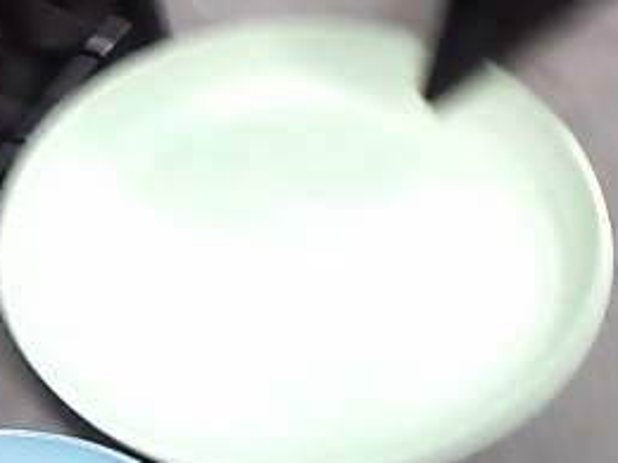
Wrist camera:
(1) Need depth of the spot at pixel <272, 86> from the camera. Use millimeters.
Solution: 431
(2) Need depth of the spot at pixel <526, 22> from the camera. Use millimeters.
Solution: 399
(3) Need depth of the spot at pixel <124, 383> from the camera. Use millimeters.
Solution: 354
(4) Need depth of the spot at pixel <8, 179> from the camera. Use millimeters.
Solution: 406
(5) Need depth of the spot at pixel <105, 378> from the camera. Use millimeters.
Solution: 356
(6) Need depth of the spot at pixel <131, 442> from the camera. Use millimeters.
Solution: 328
